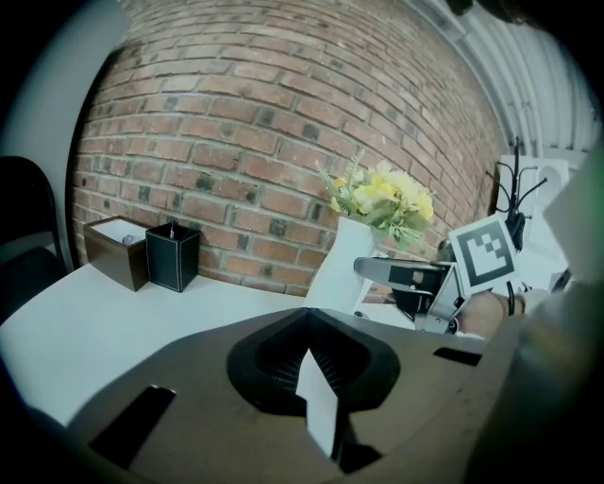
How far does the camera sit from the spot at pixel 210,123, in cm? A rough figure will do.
Roughly 23 centimetres from the viewpoint.

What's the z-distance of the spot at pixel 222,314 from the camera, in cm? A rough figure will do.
It's about 24 centimetres away.

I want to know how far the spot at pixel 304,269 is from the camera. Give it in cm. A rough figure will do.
It's about 37 centimetres away.

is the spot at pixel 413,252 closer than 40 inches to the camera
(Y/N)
Y

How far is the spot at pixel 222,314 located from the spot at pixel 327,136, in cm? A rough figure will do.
My estimate is 44 centimetres.

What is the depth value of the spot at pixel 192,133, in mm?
Around 223 millimetres.

